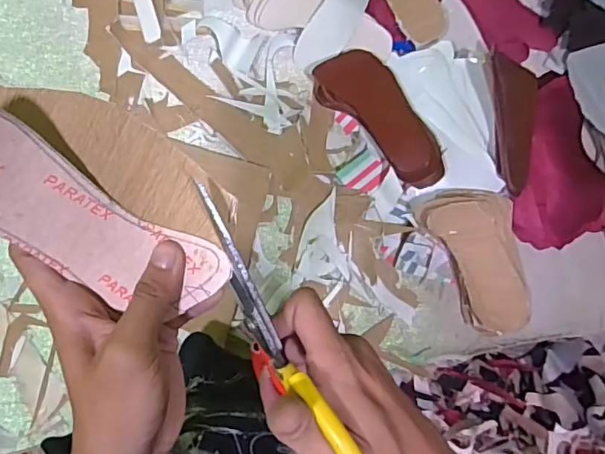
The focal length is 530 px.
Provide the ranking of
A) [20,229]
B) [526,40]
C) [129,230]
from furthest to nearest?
[526,40] > [129,230] > [20,229]

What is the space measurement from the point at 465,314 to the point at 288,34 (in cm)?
41.9

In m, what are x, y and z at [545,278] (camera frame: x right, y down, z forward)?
(0.304, 0.065, 0.739)

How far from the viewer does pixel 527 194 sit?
0.728 m

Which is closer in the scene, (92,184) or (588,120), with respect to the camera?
(92,184)

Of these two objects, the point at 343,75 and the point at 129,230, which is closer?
the point at 129,230

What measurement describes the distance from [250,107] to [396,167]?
194 millimetres

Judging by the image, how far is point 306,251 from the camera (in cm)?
67.4

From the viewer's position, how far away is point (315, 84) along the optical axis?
67.7cm

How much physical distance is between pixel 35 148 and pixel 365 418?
0.680ft

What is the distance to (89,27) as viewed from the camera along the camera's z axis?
25.01 inches

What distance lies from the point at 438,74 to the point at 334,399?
0.525 meters

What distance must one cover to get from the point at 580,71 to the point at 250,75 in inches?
16.43

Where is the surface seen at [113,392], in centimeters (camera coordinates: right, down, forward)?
(-9.2, 7.9, 24.6)

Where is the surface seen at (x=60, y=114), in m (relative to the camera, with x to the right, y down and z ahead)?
(-0.119, -0.055, 0.244)

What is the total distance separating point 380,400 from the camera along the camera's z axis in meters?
0.288

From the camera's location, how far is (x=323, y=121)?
690 millimetres

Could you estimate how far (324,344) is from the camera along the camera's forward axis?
0.287m

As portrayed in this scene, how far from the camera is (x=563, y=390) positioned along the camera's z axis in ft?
5.098

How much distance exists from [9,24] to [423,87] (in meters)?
0.527

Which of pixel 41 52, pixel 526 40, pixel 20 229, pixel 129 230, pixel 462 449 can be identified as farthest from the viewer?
pixel 462 449

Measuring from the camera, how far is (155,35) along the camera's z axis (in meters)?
0.645
